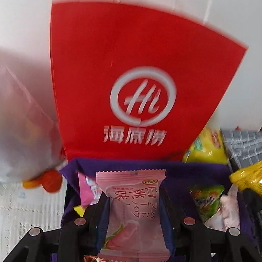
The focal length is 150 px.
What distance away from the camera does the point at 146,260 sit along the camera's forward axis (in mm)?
74

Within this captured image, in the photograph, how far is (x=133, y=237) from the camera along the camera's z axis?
0.277 feet

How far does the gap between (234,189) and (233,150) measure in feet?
0.322

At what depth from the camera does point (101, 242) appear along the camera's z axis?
6.7 centimetres

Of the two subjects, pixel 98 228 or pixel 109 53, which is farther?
pixel 109 53

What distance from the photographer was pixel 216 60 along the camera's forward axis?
0.156 m

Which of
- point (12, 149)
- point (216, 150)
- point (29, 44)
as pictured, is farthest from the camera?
point (216, 150)

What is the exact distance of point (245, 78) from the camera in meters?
0.322

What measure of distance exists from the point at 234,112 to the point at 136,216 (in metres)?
0.461

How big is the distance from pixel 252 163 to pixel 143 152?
328 millimetres

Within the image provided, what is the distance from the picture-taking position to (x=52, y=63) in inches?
5.66

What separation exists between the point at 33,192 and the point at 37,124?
4.77 inches

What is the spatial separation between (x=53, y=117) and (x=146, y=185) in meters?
0.264

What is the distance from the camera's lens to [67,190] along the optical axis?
0.205m

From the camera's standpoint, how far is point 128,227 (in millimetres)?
92

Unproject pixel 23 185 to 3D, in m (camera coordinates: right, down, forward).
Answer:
(-0.202, 0.093, 0.221)

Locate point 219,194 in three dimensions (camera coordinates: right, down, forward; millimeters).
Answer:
(150, 102, 211)

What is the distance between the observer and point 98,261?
11.1 cm

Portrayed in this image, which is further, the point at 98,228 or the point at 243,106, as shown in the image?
the point at 243,106

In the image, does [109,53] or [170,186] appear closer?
[109,53]

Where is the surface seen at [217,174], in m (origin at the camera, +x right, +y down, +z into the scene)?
(0.192, 0.090, 0.291)

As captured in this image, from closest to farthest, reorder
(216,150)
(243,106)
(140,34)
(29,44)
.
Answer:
(140,34) < (29,44) < (216,150) < (243,106)

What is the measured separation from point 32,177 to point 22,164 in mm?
51
